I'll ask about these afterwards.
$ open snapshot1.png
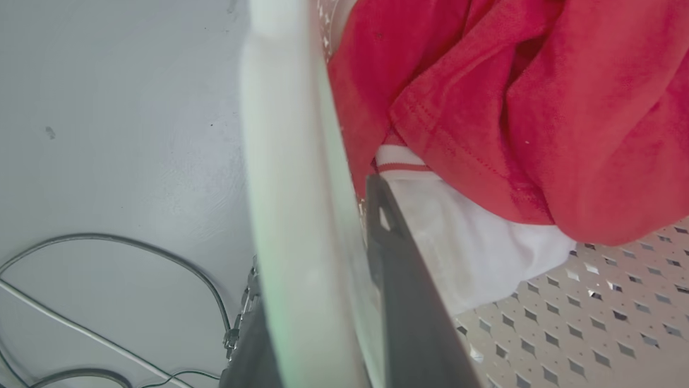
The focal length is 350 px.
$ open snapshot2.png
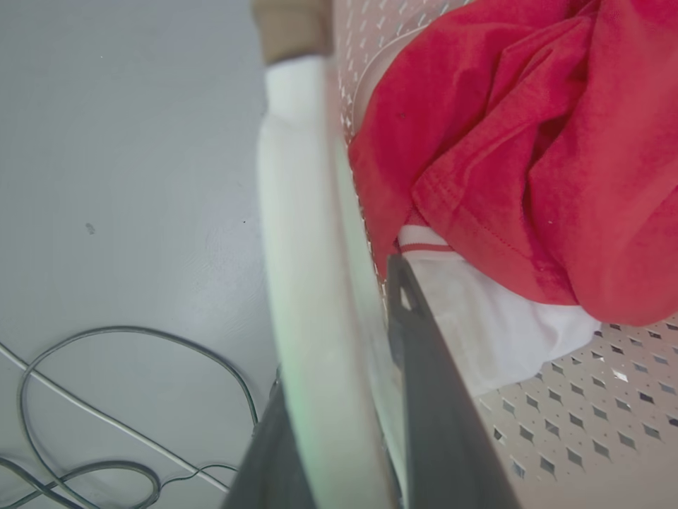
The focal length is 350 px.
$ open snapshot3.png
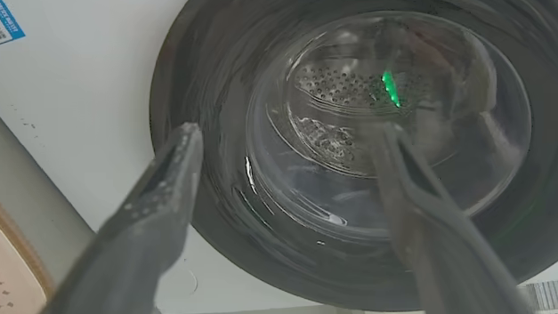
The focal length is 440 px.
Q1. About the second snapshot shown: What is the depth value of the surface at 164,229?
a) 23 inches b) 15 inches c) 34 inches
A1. b) 15 inches

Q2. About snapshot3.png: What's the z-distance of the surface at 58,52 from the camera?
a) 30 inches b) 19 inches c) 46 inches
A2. b) 19 inches

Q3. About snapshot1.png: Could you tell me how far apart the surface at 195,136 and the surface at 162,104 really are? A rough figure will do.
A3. 2 inches

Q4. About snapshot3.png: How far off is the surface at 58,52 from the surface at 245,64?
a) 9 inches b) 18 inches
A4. a) 9 inches

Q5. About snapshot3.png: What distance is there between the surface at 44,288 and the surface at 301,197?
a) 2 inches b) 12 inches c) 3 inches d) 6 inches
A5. b) 12 inches

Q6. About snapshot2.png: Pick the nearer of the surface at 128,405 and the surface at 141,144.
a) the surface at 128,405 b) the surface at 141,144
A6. b) the surface at 141,144

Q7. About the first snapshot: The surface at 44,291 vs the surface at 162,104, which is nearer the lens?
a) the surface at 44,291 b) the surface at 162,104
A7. b) the surface at 162,104

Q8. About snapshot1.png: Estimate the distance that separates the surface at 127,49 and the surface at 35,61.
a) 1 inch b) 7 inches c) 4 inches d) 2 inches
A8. c) 4 inches

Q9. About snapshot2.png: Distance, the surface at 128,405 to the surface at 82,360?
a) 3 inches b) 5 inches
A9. a) 3 inches

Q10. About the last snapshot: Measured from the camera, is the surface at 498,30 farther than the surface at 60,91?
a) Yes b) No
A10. b) No

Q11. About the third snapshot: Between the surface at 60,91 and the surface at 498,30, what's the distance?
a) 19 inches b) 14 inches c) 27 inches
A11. a) 19 inches

